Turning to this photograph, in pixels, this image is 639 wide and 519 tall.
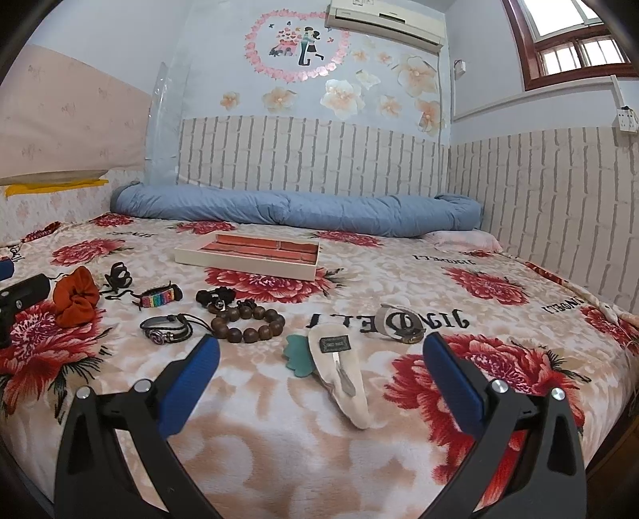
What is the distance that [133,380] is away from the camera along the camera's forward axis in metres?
0.162

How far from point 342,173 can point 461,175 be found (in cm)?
78.7

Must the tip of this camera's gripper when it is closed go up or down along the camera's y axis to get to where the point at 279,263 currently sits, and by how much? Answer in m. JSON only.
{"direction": "up", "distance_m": 0.033}

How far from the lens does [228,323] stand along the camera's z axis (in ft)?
1.039

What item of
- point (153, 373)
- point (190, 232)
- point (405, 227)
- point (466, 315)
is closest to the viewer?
point (153, 373)

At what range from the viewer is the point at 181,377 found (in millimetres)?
71

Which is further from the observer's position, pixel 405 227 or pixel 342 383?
pixel 405 227

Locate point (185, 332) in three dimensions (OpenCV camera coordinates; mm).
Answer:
(-163, 86, 256)

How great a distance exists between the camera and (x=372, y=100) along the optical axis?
133.4cm

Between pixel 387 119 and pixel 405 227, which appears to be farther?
pixel 387 119

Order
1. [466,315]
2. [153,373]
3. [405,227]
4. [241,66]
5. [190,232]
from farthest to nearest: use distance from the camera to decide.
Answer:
[241,66] → [405,227] → [190,232] → [466,315] → [153,373]

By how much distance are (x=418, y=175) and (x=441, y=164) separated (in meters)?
0.213

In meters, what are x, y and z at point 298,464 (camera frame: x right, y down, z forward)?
(-0.015, 0.141, 0.128)

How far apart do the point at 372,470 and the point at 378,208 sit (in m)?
1.112

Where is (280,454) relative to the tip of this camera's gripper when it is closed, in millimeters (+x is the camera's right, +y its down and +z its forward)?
(-30, 101, 5)

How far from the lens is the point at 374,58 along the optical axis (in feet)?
4.041

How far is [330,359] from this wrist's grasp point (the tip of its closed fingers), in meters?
0.119

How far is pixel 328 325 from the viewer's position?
25.9 centimetres

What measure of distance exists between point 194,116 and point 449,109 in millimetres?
1786

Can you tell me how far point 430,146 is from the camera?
1444mm

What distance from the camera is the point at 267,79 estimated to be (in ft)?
4.073

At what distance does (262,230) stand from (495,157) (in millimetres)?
1266

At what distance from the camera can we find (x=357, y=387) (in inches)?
7.93

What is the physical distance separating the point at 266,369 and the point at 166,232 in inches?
30.83

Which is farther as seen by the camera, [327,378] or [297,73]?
[297,73]

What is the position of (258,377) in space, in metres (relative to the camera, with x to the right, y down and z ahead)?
(-0.059, 0.111, 0.212)

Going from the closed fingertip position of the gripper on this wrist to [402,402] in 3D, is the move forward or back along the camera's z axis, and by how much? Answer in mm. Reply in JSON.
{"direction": "forward", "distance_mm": 65}
